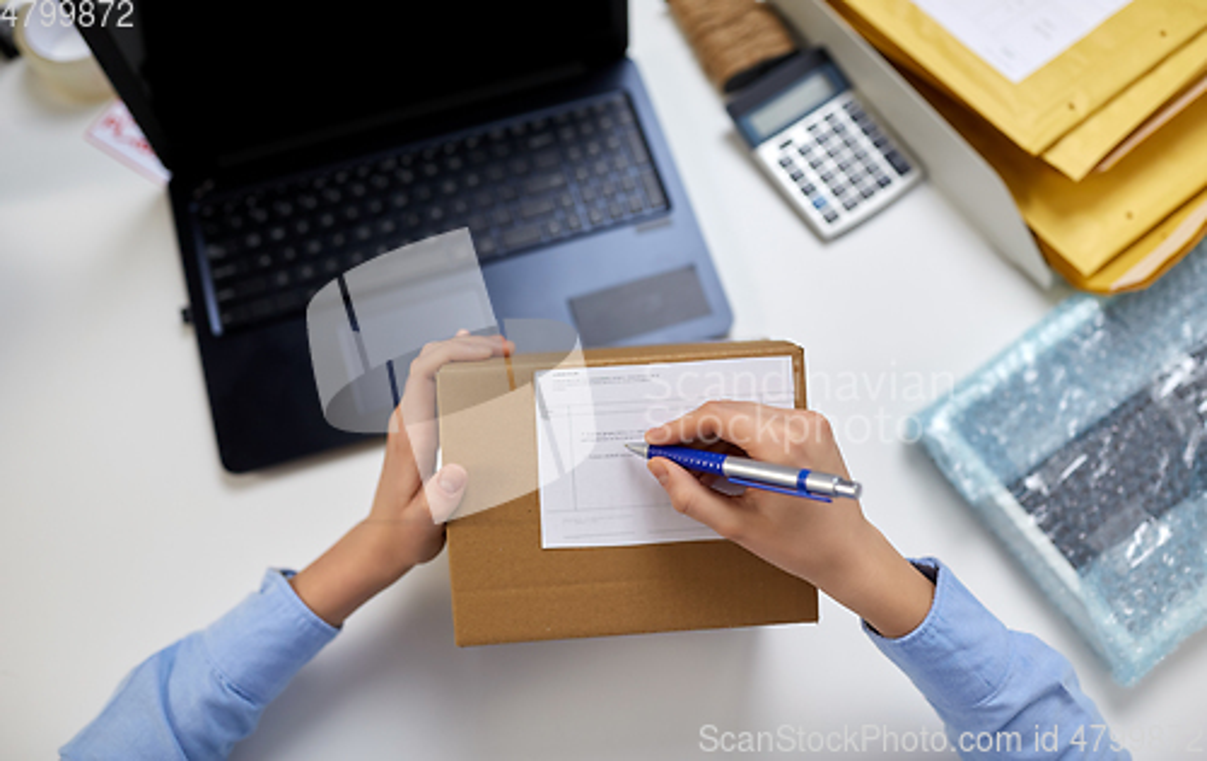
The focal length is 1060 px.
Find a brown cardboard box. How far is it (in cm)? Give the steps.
Location: (582, 578)
Edge pixels: (442, 448), (809, 622)
Size in pixels = sqrt((809 - 442)**2 + (622 - 448)**2) = 406 px
True size ~ 23.5 cm
Distance = focal length * true size / size in pixels = 1060 * 23.5 / 406 = 61.4 cm
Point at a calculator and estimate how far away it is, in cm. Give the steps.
Location: (821, 143)
Edge pixels: (764, 76), (879, 208)
Size in pixels = sqrt((879 - 764)**2 + (208 - 76)**2) = 175 px
True size ~ 13.9 cm
Distance = focal length * true size / size in pixels = 1060 * 13.9 / 175 = 84.2 cm
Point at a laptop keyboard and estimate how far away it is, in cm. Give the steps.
Location: (428, 201)
Edge pixels: (206, 259), (645, 148)
Size in pixels = sqrt((645 - 206)**2 + (259 - 148)**2) = 453 px
True size ~ 34.2 cm
Distance = focal length * true size / size in pixels = 1060 * 34.2 / 453 = 80.0 cm
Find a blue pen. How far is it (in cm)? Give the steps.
Location: (756, 472)
Edge pixels: (626, 445), (860, 494)
Size in pixels = sqrt((860 - 626)**2 + (494 - 445)**2) = 239 px
True size ~ 12.8 cm
Distance = focal length * true size / size in pixels = 1060 * 12.8 / 239 = 56.8 cm
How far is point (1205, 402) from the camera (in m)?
0.75
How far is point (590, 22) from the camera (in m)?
0.80
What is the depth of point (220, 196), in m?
0.80
